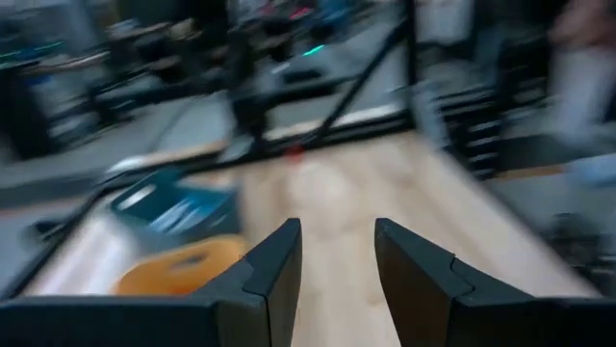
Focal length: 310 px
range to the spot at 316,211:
53 centimetres
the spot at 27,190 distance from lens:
300 centimetres
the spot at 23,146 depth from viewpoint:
359 centimetres
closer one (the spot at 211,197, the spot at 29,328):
the spot at 29,328
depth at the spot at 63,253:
54 centimetres
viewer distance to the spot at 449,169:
57 centimetres
